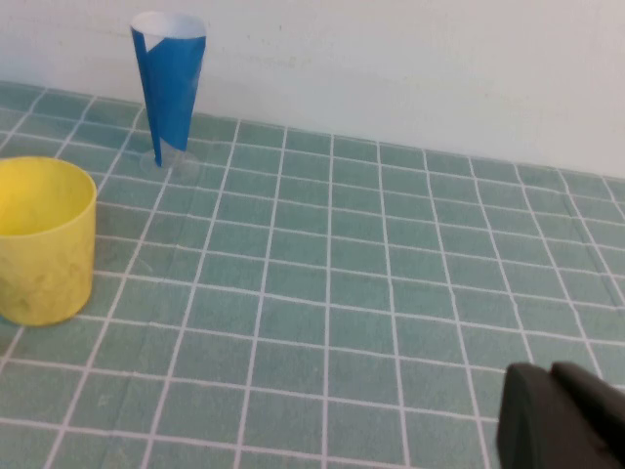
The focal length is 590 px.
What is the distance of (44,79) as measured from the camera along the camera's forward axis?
2.058 ft

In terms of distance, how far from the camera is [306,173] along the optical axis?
582 millimetres

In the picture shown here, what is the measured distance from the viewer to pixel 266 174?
0.57 m

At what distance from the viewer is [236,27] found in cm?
58.7

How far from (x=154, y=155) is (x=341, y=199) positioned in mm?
178

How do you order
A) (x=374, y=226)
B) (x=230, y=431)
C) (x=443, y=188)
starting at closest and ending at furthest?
(x=230, y=431)
(x=374, y=226)
(x=443, y=188)

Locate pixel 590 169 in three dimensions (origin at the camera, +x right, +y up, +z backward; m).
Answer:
(0.323, 0.084, -0.675)

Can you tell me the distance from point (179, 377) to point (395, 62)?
39.2 cm

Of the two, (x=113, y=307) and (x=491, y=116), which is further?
(x=491, y=116)

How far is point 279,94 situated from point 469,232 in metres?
0.25

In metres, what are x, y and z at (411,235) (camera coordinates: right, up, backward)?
(0.096, 0.006, -0.533)

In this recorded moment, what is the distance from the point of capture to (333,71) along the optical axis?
611mm

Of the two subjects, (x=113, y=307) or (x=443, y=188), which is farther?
(x=443, y=188)

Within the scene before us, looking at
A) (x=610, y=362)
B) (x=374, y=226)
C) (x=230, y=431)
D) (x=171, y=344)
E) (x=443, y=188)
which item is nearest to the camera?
(x=230, y=431)

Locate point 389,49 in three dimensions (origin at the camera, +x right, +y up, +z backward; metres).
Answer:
(0.084, 0.195, -0.595)

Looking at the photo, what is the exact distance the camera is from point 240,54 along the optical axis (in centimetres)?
60.4

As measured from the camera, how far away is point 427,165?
633mm

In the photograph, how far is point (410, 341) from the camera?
0.43 metres

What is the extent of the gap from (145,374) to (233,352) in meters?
0.06

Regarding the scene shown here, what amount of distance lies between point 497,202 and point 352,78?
19.6 centimetres

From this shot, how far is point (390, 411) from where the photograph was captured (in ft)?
1.26

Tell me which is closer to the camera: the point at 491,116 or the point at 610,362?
the point at 610,362

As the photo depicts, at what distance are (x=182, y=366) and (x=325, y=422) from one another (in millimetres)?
99
